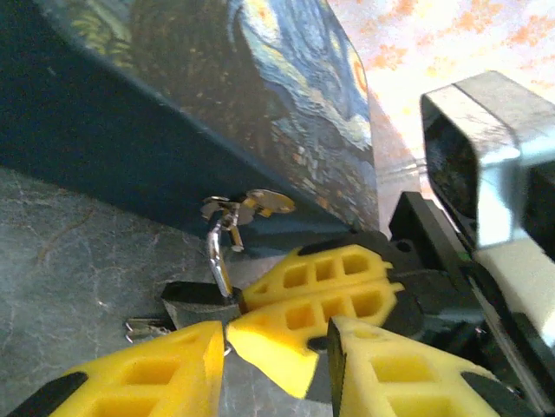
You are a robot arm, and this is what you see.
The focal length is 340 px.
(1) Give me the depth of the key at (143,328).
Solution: Approximately 14.0 centimeters
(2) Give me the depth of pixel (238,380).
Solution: Approximately 17.9 centimeters
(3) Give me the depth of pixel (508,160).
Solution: Approximately 7.9 centimeters
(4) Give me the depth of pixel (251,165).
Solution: Approximately 10.0 centimeters
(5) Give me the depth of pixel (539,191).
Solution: Approximately 7.9 centimeters
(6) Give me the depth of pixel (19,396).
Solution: Approximately 10.3 centimeters
